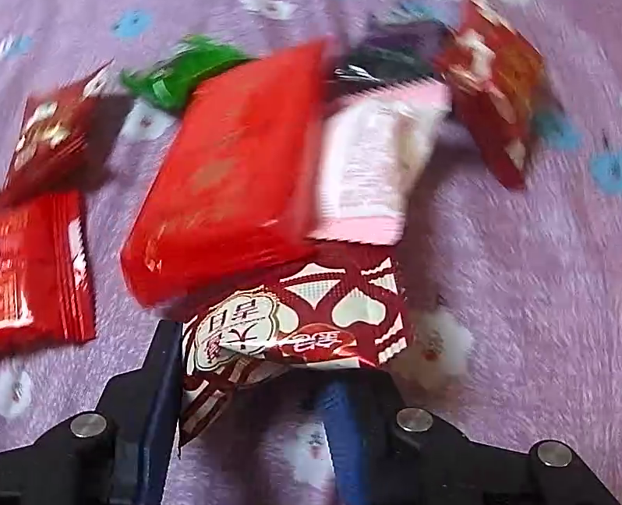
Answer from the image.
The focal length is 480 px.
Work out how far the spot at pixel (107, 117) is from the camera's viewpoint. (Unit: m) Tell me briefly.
Depth: 0.192 m.

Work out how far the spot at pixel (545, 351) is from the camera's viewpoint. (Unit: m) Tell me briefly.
Depth: 0.122 m.

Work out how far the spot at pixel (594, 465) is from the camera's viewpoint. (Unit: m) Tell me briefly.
Depth: 0.103 m.

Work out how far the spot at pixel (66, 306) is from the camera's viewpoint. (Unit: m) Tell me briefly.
Depth: 0.141 m.

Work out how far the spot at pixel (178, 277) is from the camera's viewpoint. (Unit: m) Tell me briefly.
Depth: 0.119 m.

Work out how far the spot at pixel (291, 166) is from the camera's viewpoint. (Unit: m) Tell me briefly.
Depth: 0.125 m.

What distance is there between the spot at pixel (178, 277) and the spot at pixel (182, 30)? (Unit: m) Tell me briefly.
Close to 0.159 m.

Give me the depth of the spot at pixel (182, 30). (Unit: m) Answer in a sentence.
It's roughly 0.220 m from the lens.

